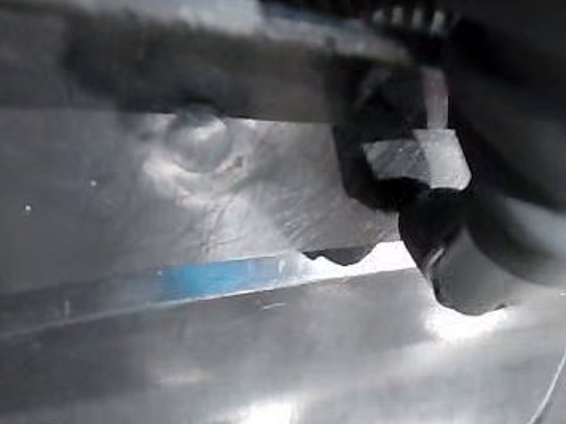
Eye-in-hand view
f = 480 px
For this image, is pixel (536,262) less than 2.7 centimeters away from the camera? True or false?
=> False.
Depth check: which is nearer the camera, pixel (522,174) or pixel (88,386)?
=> pixel (522,174)
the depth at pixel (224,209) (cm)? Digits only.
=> 12.1
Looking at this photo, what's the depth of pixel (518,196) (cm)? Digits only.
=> 6.2
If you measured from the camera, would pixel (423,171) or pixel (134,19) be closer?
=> pixel (134,19)
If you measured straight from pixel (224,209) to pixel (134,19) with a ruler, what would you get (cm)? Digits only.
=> 5.6
